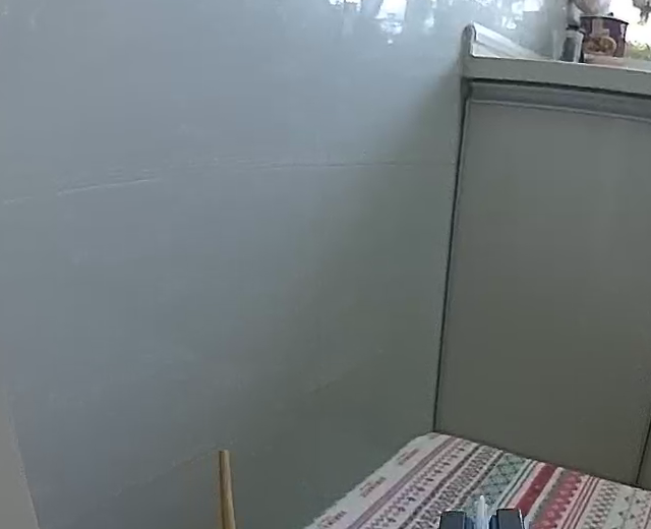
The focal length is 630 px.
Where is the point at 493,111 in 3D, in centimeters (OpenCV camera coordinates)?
(27.2, -26.4, 101.4)

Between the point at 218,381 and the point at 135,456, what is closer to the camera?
the point at 135,456

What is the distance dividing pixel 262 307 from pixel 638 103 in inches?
25.08

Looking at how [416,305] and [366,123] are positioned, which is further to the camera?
[416,305]

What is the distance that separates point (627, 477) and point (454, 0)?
2.848ft

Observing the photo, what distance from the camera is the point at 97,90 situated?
505 millimetres

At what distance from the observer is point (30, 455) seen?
49.5 centimetres

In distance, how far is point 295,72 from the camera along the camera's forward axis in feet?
2.30

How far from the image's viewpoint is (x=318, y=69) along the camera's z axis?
2.413 feet

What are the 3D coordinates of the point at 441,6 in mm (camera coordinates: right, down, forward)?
(162, -413, 927)

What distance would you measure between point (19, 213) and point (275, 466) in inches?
18.97

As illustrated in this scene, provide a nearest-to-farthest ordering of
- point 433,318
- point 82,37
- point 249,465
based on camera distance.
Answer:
point 82,37
point 249,465
point 433,318

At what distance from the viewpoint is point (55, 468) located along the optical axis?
0.52 meters

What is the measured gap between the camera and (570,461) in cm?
101.2

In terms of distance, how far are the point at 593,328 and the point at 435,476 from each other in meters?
0.50

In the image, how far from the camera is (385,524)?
20.38 inches

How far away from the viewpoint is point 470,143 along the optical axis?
1.05 m
